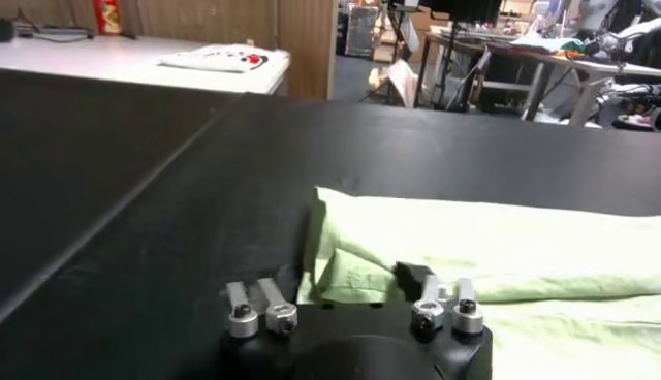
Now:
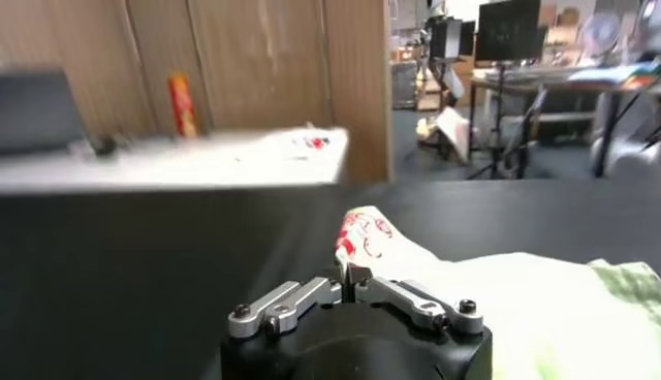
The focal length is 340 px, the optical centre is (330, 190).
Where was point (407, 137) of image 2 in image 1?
[359, 85]
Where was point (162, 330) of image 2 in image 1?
[40, 193]
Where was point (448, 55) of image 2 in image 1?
[408, 4]
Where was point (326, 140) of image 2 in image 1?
[264, 58]
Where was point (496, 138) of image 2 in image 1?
[439, 93]
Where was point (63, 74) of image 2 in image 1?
out of view
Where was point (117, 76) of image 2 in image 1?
out of view
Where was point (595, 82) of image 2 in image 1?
[532, 48]
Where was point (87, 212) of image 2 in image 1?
out of view
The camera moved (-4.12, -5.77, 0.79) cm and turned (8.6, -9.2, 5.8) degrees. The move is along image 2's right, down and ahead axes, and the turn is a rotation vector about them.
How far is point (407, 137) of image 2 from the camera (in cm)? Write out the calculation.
In image 1: (359, 85)
Lens distortion: small
Without the rotation = (359, 85) rotated by (-8.6, 9.2, -5.8) degrees = (405, 132)
Shift in y = 132 - 137 = -5 px, too small to triangulate
Depth by eye: about 418.9 cm
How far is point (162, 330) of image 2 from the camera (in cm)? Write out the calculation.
In image 1: (40, 193)
Lens distortion: small
Without the rotation = (40, 193) rotated by (-8.6, 9.2, -5.8) degrees = (124, 265)
Shift in y = 265 - 330 = -65 px
Pixels from centre = 265 - 190 = 75 px
Depth = (focal length * move down - pixels from centre * move ahead) / shift = (340 * (-5.77) - 75 * 0.79) / (-65) = (-1961.8 - 59.25) / (-65) = -2021.05 / (-65) = 31.1 cm
